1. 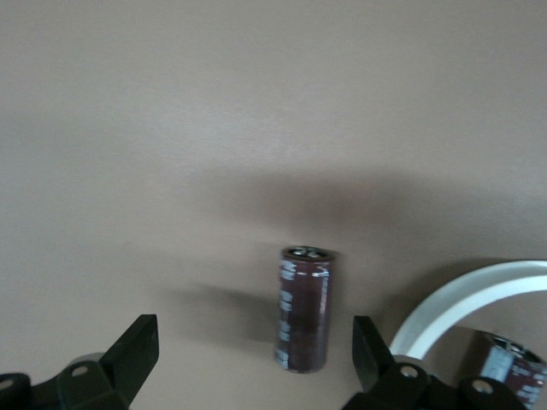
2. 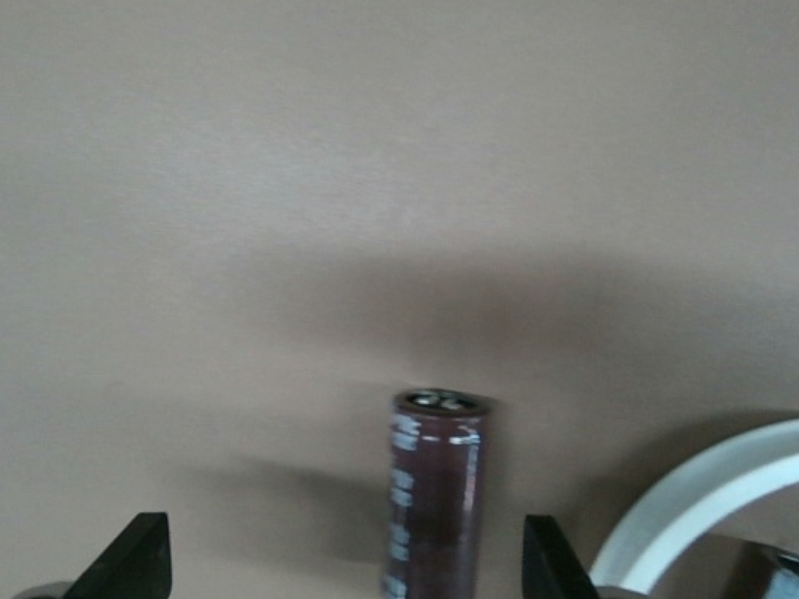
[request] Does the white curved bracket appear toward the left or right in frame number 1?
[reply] right
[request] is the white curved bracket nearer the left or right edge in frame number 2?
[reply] right
